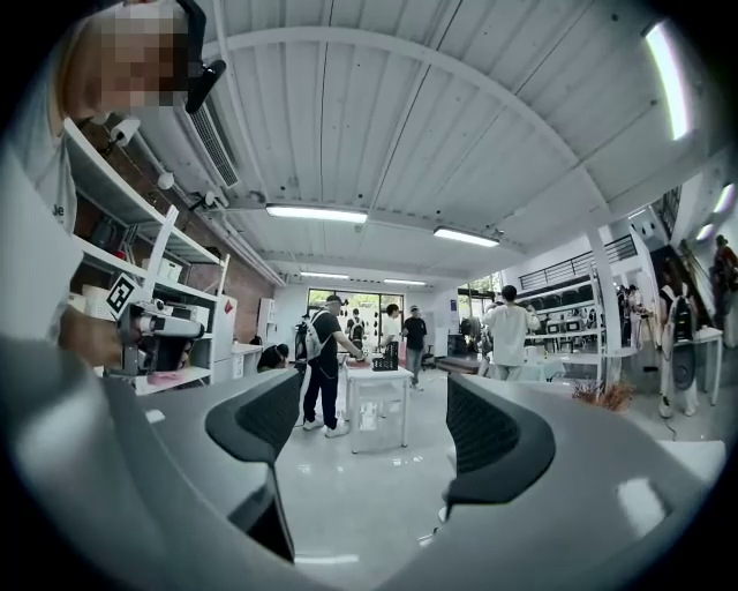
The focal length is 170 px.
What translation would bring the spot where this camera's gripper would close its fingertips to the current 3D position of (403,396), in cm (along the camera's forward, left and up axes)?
(143.2, -33.8, -99.7)

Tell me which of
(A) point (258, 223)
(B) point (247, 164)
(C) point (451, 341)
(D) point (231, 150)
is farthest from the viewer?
(C) point (451, 341)

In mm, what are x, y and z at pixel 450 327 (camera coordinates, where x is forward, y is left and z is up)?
(5814, -2894, -1336)

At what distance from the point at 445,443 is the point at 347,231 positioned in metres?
3.358

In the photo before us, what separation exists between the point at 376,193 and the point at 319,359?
6.788ft

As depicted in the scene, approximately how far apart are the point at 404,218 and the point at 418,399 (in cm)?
297.9

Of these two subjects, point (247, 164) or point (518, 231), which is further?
point (518, 231)

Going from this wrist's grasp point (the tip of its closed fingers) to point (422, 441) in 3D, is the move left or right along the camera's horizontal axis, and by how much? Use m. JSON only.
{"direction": "right", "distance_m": 0.577}

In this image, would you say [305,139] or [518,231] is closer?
[305,139]

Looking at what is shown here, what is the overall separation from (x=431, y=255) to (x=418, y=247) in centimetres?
55.4

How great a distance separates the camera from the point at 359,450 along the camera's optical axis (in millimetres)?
1314

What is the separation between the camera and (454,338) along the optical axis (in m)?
5.883

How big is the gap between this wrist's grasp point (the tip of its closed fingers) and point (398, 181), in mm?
2255

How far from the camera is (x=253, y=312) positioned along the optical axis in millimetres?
3894

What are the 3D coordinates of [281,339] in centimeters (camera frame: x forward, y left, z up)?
(470.7, 258.0, -147.7)

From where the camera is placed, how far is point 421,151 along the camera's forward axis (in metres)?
1.447

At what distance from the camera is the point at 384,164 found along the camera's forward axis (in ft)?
5.316

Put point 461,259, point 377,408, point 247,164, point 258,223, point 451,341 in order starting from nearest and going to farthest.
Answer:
point 247,164
point 377,408
point 258,223
point 461,259
point 451,341

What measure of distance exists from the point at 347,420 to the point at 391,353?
3.814 feet

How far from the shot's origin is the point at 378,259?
4185mm

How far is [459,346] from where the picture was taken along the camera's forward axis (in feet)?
19.149

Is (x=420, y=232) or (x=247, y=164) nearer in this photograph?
(x=247, y=164)

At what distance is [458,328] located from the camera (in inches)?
232.09

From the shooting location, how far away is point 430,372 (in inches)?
179.83

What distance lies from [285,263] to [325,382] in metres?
3.662

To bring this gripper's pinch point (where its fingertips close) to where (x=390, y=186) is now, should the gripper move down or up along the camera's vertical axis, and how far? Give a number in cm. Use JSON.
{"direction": "up", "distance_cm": 133.6}

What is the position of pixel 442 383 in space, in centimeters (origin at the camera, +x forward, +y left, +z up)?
(347.0, -164.1, -211.6)
